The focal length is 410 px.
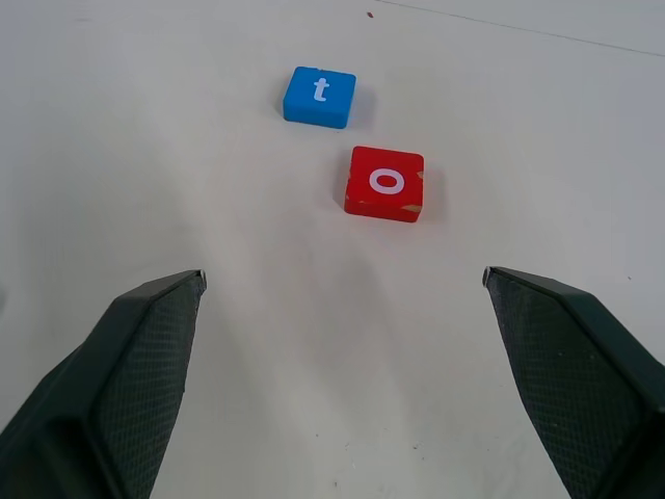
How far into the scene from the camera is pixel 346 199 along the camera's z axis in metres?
0.173

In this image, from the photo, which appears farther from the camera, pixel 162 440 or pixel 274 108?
pixel 274 108

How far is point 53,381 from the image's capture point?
60 millimetres

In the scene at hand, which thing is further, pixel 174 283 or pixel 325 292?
pixel 325 292

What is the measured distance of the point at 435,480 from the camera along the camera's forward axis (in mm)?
129

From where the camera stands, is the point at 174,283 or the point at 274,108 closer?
the point at 174,283

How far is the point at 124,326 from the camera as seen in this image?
0.068 metres

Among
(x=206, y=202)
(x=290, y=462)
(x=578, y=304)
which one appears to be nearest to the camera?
(x=578, y=304)

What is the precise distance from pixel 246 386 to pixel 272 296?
34mm

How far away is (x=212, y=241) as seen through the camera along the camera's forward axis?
0.169m

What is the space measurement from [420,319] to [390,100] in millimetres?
121

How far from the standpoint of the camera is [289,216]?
6.99 inches

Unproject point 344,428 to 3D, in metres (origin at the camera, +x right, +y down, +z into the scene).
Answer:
(0.006, 0.060, 0.137)

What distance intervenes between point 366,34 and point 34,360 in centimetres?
22.9

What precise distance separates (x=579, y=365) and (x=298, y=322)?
10.1cm

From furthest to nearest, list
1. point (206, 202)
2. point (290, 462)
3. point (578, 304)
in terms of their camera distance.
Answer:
point (206, 202)
point (290, 462)
point (578, 304)

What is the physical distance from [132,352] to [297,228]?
0.114 meters

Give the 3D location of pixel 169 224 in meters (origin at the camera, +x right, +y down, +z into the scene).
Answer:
(-0.066, -0.011, 0.172)

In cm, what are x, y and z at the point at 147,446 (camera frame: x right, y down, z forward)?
(-3.1, 3.4, 7.0)

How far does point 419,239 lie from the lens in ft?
0.577

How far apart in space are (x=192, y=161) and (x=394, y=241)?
0.327ft

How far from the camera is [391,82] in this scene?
0.728ft

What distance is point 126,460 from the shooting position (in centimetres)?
6.3
